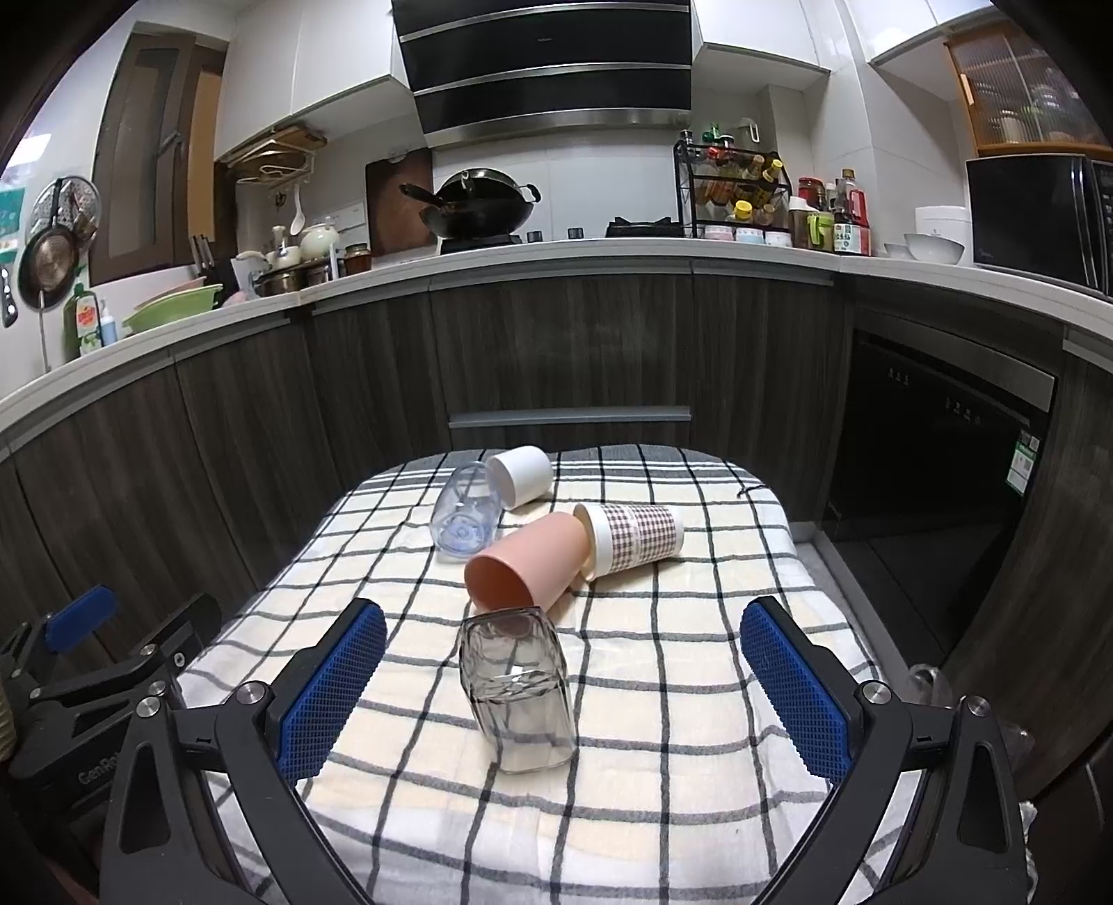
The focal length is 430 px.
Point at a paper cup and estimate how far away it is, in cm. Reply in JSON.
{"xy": [627, 535], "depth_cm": 37.0}
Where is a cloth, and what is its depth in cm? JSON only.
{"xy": [686, 793], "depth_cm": 19.9}
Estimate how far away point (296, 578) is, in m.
0.404
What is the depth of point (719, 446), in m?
1.007
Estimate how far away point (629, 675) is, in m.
0.292
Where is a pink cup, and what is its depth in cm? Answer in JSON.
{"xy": [531, 567], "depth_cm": 32.1}
